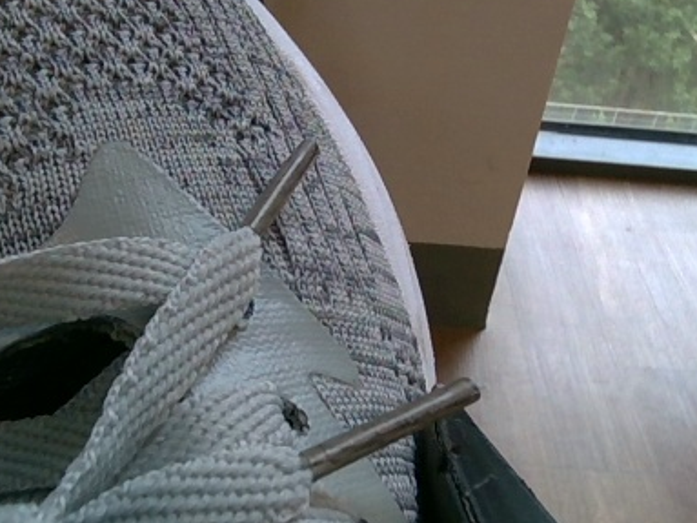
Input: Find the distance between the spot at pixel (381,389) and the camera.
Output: Depth: 88 millimetres.
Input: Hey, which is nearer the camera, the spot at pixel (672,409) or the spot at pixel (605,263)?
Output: The spot at pixel (672,409) is the nearer one.
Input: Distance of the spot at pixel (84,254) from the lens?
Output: About 76 millimetres.
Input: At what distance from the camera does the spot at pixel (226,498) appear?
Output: It's about 63 millimetres away.
